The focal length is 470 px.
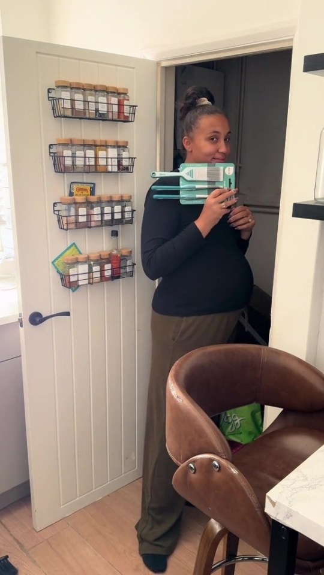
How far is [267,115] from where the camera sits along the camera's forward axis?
9.85 ft

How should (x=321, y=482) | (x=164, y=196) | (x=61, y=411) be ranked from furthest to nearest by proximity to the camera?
1. (x=61, y=411)
2. (x=164, y=196)
3. (x=321, y=482)

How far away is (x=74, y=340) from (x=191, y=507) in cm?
94

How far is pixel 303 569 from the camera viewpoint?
0.96 metres

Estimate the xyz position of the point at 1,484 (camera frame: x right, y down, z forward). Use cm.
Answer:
(-68, 84, 201)

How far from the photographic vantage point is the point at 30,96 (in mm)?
1602

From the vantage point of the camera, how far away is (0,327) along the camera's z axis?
73.9 inches

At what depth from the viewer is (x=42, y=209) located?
5.60ft

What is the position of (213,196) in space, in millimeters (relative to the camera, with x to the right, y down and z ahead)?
(173, -306, 1577)

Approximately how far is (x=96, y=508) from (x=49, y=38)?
7.43 feet

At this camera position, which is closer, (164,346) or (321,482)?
(321,482)

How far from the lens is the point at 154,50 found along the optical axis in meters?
1.89

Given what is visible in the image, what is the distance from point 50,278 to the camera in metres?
1.78

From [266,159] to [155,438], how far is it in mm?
2004

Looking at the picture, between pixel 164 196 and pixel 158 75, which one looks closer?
pixel 164 196

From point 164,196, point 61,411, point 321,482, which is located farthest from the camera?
point 61,411

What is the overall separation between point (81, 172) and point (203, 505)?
1204mm

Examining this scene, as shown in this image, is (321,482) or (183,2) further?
(183,2)

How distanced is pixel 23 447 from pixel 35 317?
66cm

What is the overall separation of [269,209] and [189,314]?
1.62 metres

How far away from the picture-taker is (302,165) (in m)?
1.45

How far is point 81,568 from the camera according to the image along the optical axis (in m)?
1.76

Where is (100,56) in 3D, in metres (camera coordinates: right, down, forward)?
(-0.23, -0.85, 1.74)
